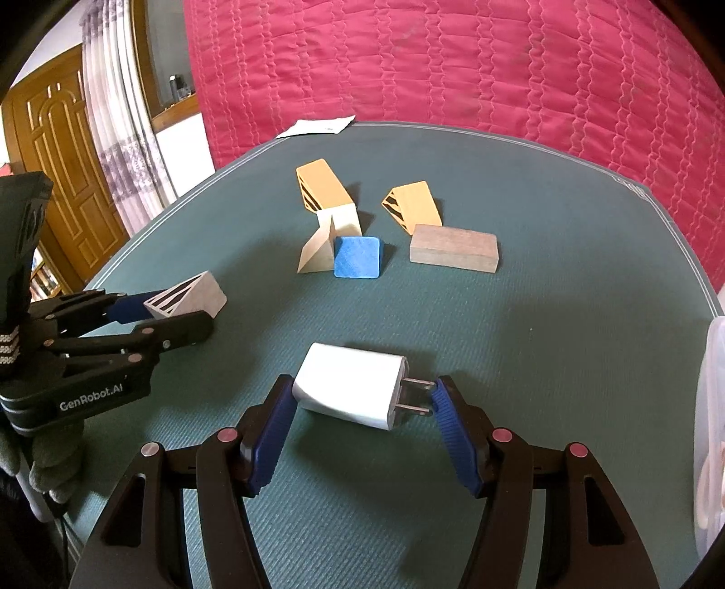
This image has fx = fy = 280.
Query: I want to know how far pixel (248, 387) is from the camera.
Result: 13.7 cm
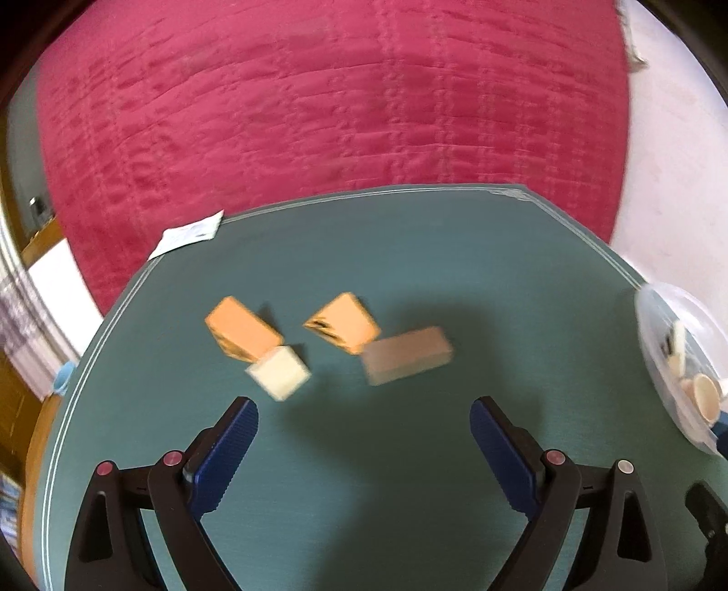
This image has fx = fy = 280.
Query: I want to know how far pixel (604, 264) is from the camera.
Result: 27.6 cm
